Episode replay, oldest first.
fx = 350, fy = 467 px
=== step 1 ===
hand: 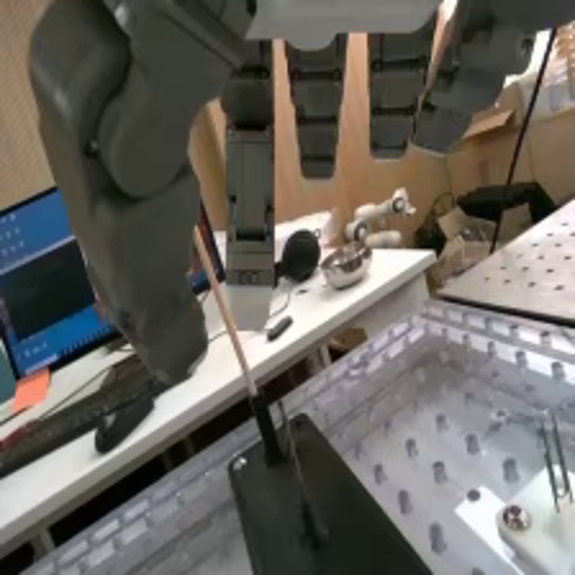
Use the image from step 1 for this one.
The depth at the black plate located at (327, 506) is 19.4cm.
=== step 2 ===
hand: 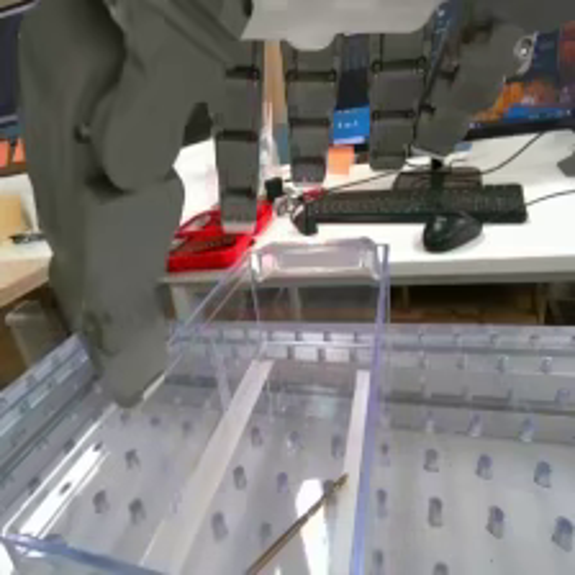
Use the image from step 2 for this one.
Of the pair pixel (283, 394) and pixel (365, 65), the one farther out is pixel (365, 65).
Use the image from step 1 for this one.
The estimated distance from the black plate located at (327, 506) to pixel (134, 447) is 46.6cm.
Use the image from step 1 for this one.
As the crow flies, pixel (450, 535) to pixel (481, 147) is 310.1cm.
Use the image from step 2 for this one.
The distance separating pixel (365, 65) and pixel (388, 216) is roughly 34.8cm.
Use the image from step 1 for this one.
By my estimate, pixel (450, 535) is 16.2cm from the camera.
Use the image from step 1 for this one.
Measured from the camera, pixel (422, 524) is 17.2cm away.
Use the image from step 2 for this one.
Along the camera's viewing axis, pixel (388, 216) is 70.2cm out.
